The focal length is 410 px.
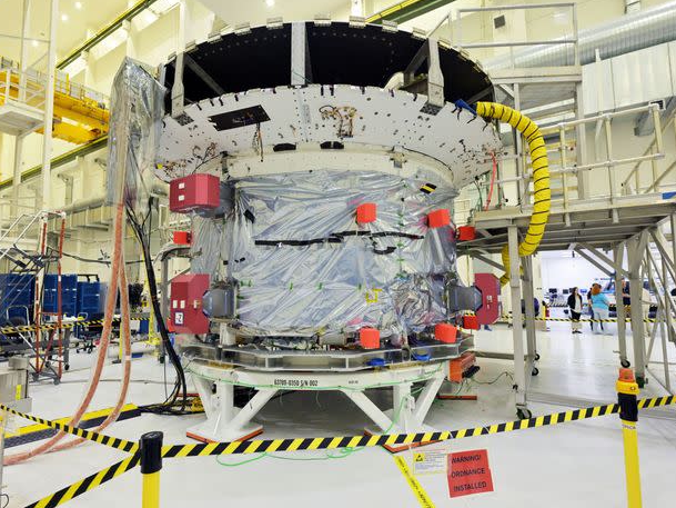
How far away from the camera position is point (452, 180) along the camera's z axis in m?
6.12

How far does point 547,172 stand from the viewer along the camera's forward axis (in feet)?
15.1

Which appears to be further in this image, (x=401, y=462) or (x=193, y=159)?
(x=193, y=159)

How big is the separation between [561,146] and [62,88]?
52.5 feet

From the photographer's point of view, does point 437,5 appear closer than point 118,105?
No

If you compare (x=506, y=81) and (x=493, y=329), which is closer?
(x=506, y=81)

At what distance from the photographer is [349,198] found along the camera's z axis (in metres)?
4.56

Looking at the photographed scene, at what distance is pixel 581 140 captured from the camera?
19.1ft

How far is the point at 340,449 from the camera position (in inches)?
149

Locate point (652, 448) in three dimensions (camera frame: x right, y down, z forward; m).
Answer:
(2.87, 1.78, 3.84)

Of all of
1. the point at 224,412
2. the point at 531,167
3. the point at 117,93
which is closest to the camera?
the point at 117,93

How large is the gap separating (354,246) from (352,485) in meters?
2.30

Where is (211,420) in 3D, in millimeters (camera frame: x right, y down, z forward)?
(-1314, 1725, 4236)

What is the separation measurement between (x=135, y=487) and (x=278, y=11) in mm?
11754

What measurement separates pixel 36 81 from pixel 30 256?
22.8ft

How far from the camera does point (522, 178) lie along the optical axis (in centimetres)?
486

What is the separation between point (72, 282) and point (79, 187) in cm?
1064

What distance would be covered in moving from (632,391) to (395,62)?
427cm

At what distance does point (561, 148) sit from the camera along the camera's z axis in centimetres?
478

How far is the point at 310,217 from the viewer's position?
14.8 ft

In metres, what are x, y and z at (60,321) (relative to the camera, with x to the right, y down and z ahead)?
(-4.59, 1.12, 6.69)

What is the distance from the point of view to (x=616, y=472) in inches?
131

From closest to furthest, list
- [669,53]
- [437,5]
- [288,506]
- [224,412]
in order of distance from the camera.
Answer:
[288,506] < [224,412] < [669,53] < [437,5]
